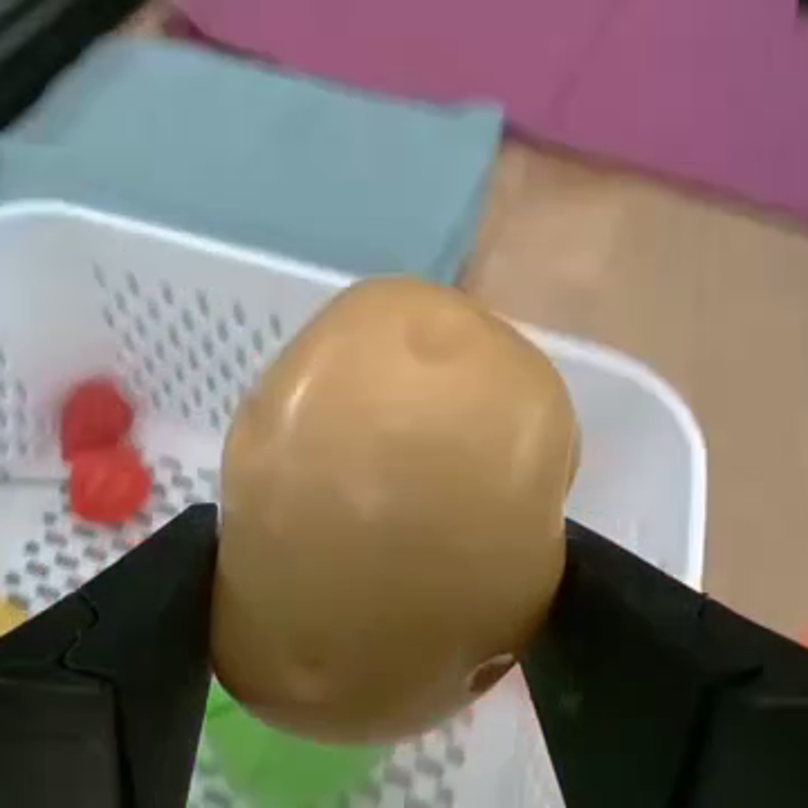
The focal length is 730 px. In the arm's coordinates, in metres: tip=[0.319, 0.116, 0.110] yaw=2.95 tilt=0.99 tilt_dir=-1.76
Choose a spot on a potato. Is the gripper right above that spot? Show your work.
Potato: pixel (396, 535)
Spot straight below the gripper: (370, 537)
Gap right in the image ~ -0.001 m
Gap up in the image ~ -0.017 m
Image right, in the arm's axes = (cos(yaw), sin(yaw)) = (cos(2.95), sin(2.95)) = (-0.982, 0.190)
Image up, in the arm's axes = (-sin(yaw), cos(yaw)) = (-0.190, -0.982)
Move = gap right * image right + gap up * image up = -0.001 * (-0.982, 0.190) + (-0.017) * (-0.190, -0.982) = (0.004, 0.017) m
Goal = tip + move = (0.319, 0.116) + (0.004, 0.017) = (0.323, 0.133) m
Length of the move = sqrt(0.004**2 + 0.017**2) = 0.017 m
Lined up (within 0.02 m)? 0.017 < 0.02, so yes
